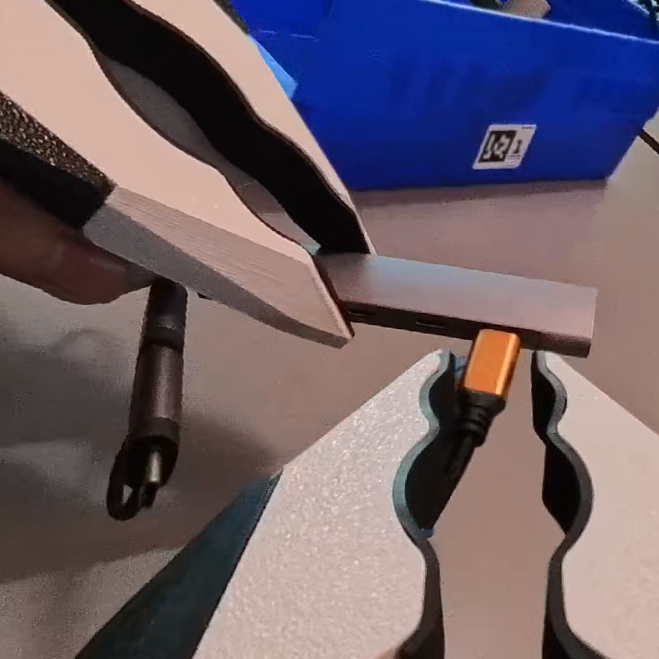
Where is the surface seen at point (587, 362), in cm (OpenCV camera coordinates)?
(13.2, 1.6, 29.4)

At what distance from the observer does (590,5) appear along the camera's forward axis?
1.539 ft

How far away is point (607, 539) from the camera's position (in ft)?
0.24

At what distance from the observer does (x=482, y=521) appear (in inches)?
8.40

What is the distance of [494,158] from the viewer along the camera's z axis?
1.295 ft

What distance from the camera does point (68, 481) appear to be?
206 millimetres

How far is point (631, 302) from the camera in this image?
1.129ft

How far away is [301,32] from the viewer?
504 mm

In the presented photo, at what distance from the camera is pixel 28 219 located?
0.15 m

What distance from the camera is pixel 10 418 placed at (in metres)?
0.22
